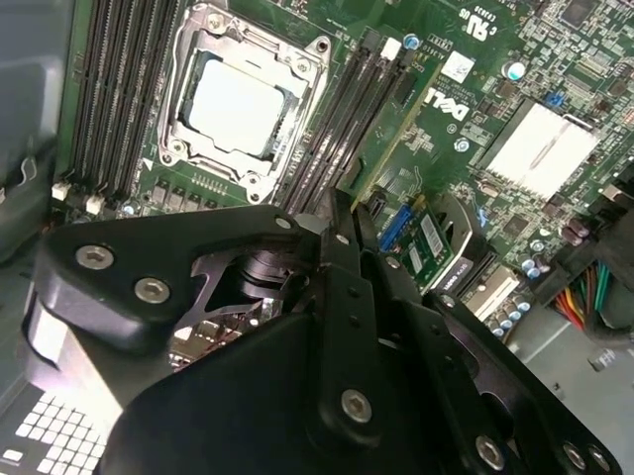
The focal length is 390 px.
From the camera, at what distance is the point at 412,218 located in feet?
0.75

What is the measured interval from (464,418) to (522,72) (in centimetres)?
18.4

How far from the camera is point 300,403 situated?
67 mm

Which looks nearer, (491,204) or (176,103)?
(176,103)

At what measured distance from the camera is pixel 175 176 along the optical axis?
0.779ft

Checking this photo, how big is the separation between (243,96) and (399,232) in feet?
0.39

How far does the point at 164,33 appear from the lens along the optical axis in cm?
19.5

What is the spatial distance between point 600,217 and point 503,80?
0.10m

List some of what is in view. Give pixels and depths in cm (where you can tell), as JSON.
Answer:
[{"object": "green strip", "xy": [396, 135]}, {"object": "CPU socket", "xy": [243, 103], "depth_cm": 20.7}]

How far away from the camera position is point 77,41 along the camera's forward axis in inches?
7.88

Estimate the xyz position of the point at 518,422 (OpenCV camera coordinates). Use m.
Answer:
(0.047, 0.044, 0.090)

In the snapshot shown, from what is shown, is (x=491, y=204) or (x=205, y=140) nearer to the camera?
(x=205, y=140)

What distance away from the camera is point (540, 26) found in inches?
7.42

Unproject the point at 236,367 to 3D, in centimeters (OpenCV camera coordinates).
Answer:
(-1.4, 2.3, 6.8)

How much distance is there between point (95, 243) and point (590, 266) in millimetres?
257

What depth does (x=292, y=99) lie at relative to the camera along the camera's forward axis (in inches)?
8.13

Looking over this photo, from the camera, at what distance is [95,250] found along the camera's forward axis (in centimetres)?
7.3
